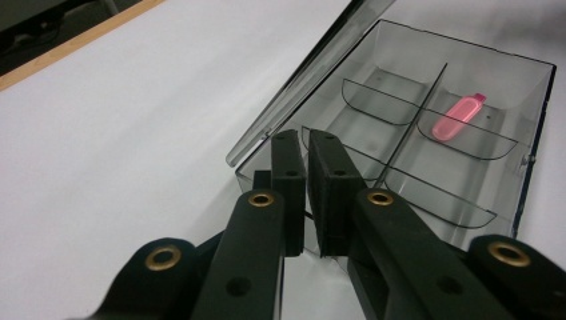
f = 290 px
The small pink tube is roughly 0.015 m across.
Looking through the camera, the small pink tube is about 0.213 m away.
